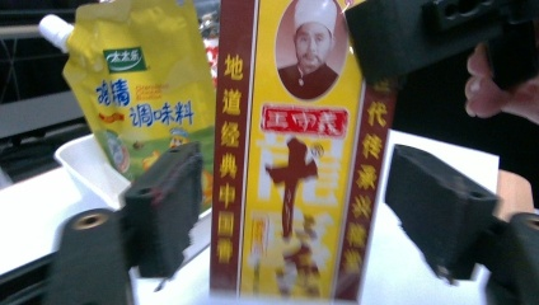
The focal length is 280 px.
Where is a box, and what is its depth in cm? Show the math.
Position in the image: (304, 121)
Endpoints: (216, 145), (383, 152)
Apparent span = sqrt((383 - 216)^2 + (152 - 145)^2) = 167 px
Actual span: about 4.8 cm
Depth = focal length * actual span / apparent span = 280 * 4.8 / 167 = 8.0 cm
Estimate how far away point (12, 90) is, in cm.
142.0
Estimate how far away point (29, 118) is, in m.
1.40
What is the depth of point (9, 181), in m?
1.39
